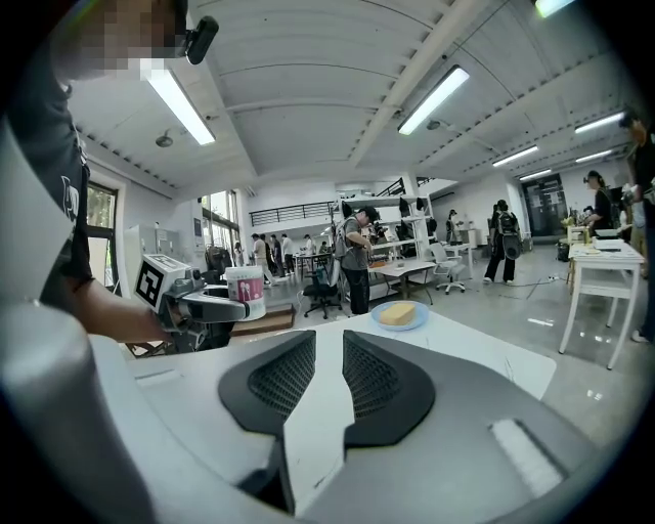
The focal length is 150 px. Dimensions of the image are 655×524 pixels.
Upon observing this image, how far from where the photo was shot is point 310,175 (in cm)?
285.8

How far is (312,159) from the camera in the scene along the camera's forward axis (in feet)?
8.998

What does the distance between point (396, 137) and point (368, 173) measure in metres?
0.979

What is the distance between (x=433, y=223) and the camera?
8.916ft

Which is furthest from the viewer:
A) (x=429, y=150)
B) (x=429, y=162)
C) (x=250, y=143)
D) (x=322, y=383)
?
(x=429, y=162)

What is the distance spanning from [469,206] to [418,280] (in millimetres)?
4091

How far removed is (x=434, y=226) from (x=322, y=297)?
2585mm

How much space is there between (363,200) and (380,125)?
1189mm

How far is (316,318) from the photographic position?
2.443 meters

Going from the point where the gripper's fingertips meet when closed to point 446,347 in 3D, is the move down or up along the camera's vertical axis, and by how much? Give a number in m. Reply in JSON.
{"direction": "down", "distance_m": 0.229}

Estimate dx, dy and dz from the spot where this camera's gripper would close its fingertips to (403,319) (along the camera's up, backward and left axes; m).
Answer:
(-0.200, -0.438, -0.299)

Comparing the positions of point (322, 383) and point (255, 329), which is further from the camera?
point (255, 329)

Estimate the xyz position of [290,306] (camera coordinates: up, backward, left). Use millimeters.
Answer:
(-933, -2681, 707)

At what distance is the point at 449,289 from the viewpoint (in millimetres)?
2436

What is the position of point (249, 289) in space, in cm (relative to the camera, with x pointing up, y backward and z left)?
(-4.8, -20.2, 11.3)

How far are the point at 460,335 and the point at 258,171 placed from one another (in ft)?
11.157

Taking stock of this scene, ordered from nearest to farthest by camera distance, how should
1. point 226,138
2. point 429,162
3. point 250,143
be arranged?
point 226,138, point 250,143, point 429,162

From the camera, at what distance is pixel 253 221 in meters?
4.721

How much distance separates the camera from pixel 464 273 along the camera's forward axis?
274.6 cm

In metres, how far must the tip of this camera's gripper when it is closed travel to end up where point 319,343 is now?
0.528

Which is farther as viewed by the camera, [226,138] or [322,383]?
[226,138]

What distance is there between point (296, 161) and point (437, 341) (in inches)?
128.30

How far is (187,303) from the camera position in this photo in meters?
0.160

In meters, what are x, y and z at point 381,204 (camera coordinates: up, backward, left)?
(0.989, -2.824, -1.009)

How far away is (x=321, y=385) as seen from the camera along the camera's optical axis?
1.106 feet

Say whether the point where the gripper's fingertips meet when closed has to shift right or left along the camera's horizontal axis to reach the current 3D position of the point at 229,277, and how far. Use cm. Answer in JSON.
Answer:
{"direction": "left", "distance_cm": 13.4}
